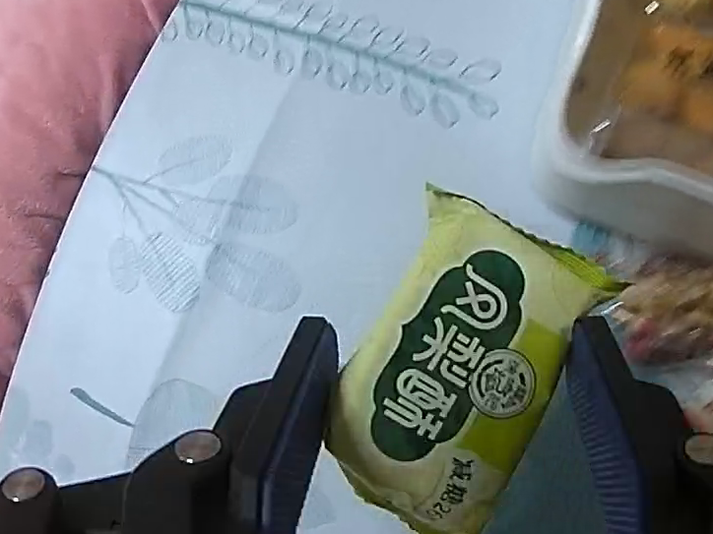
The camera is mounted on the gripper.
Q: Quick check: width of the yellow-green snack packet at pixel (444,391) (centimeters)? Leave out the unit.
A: 3.7
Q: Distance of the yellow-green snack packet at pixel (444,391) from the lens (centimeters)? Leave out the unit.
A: 10.9
